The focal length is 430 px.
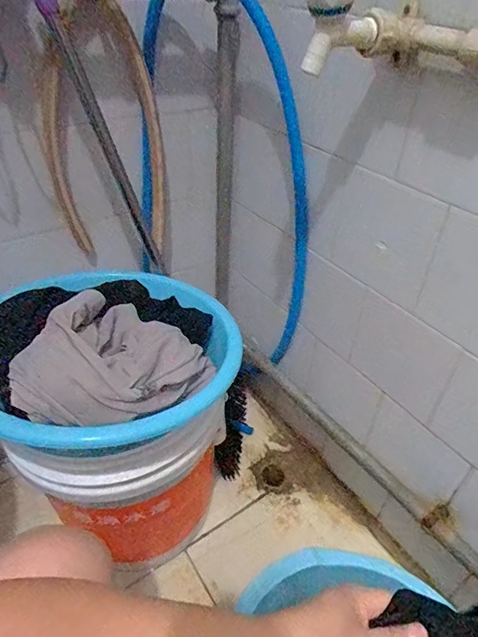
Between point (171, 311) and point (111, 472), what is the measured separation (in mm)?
263

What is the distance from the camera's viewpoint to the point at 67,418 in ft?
1.381

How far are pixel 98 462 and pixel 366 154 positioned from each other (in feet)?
1.563

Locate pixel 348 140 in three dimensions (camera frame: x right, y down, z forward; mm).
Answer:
(137, -223, 535)

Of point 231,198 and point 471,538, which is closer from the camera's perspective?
point 471,538

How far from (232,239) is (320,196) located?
0.263 meters

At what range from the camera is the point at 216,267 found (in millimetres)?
867

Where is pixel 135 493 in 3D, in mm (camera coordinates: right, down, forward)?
(-128, 216, 534)

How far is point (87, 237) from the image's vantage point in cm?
73.7

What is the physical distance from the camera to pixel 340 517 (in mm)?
801

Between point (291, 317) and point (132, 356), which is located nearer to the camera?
point (132, 356)

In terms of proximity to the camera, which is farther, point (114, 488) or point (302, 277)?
point (302, 277)

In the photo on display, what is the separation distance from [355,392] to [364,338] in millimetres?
100

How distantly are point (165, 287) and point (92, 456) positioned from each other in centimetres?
28.5

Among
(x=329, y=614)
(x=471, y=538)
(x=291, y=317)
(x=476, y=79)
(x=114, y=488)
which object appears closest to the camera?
(x=329, y=614)

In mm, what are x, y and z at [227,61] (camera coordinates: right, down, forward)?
(-17, -393, 655)

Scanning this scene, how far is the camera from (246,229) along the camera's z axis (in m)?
0.815

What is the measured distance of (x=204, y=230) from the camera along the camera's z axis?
830 millimetres

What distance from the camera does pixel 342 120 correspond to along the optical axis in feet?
1.738

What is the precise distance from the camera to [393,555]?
2.433 feet

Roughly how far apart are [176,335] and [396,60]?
1.255ft

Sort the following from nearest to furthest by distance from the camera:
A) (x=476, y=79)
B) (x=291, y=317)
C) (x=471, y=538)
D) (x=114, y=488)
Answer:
(x=476, y=79) → (x=114, y=488) → (x=471, y=538) → (x=291, y=317)

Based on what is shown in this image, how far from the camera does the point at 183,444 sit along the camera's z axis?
53.0 centimetres
